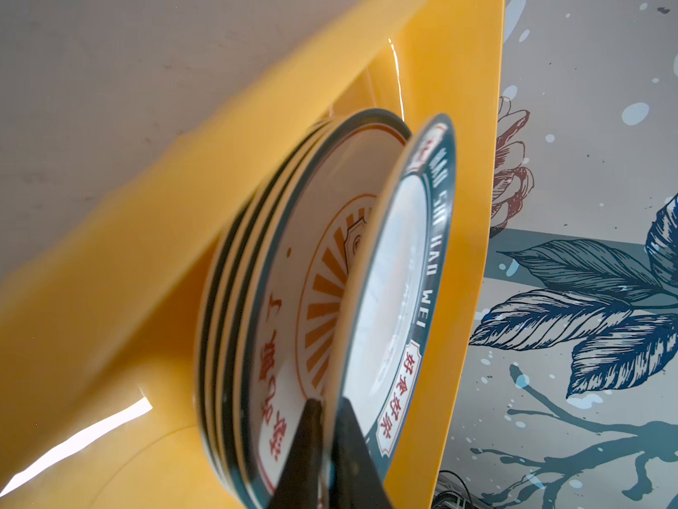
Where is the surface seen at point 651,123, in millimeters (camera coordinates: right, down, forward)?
(378, -149, 362)

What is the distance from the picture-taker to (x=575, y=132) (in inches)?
15.79

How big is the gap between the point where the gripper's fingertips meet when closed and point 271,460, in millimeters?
28

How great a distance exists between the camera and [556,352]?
1.584 ft

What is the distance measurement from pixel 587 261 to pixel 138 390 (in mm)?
543

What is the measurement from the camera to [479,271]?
0.928 feet

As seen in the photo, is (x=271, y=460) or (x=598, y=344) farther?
(x=598, y=344)

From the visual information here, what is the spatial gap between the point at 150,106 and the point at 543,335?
0.59 meters

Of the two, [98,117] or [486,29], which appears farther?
[486,29]

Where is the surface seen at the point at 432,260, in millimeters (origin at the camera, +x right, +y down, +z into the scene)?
(65, 4, 203)

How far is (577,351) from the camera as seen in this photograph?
0.47 meters

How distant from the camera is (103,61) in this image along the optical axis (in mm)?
71

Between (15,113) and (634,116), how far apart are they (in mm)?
550

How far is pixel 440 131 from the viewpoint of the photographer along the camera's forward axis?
130 mm

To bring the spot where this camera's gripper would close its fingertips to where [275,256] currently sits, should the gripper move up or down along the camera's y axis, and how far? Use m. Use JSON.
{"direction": "up", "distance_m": 0.048}

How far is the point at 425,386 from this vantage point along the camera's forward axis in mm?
239

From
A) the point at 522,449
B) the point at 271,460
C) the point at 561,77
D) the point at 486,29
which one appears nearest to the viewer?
the point at 271,460

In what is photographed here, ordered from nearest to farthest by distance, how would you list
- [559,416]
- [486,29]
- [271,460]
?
1. [271,460]
2. [486,29]
3. [559,416]

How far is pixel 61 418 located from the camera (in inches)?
2.91

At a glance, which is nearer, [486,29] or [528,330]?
[486,29]

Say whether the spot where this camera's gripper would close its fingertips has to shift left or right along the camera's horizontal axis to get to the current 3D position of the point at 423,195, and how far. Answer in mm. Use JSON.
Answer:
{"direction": "right", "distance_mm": 49}

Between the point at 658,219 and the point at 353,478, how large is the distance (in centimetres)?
51.6

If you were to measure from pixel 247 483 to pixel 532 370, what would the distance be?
1.861ft

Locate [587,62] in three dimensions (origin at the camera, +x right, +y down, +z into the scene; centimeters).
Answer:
(31.9, -23.2, 37.9)

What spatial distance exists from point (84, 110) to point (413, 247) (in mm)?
152

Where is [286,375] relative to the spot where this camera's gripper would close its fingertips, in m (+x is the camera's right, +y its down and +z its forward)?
(-0.016, -0.007, 0.010)

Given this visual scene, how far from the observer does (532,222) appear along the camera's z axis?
0.46 meters
